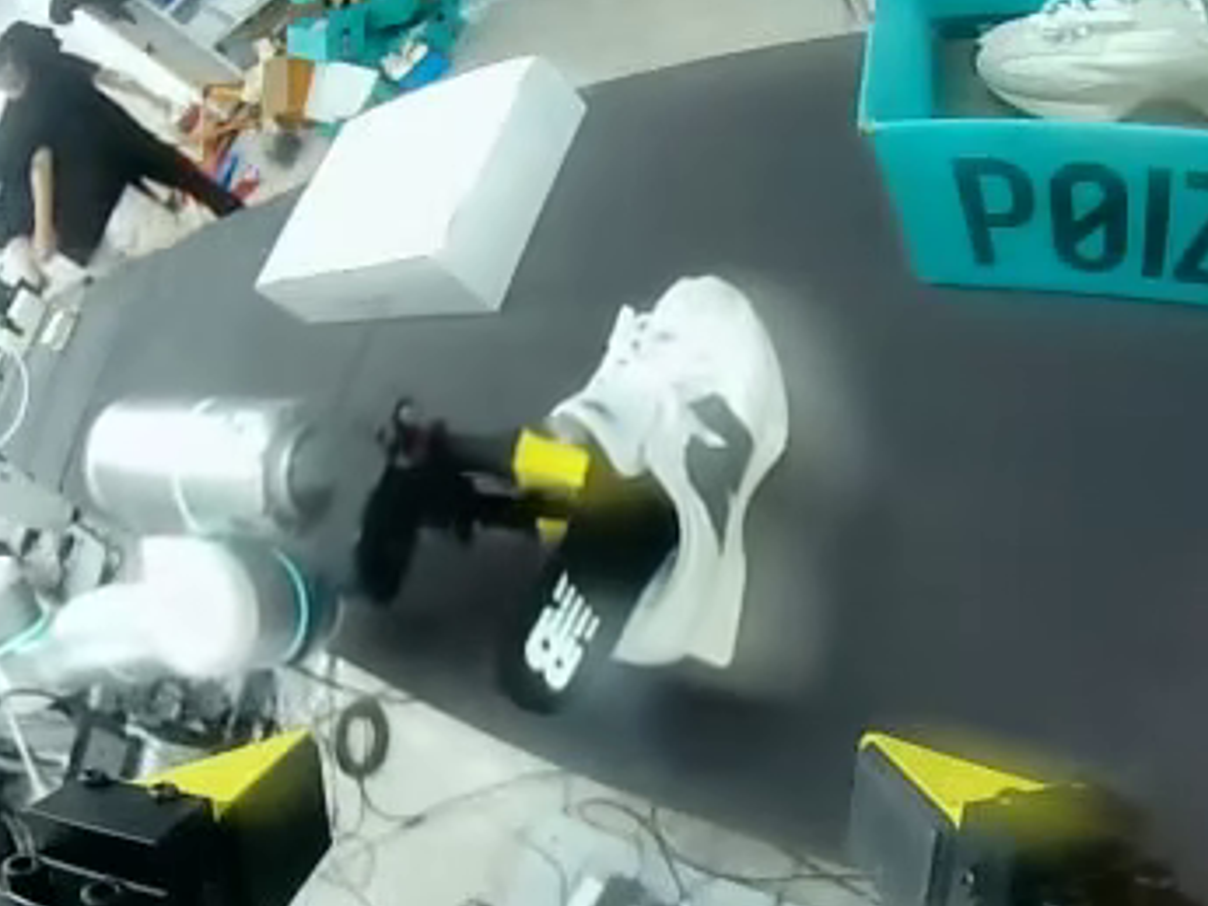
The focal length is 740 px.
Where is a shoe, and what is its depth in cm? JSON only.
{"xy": [681, 404], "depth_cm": 46.6}
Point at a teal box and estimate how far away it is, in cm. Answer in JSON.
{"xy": [1164, 211], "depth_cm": 31.2}
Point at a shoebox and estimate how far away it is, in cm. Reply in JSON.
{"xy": [418, 211], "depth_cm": 69.7}
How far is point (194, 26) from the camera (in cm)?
376.8
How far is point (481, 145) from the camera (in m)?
0.688
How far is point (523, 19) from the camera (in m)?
2.620
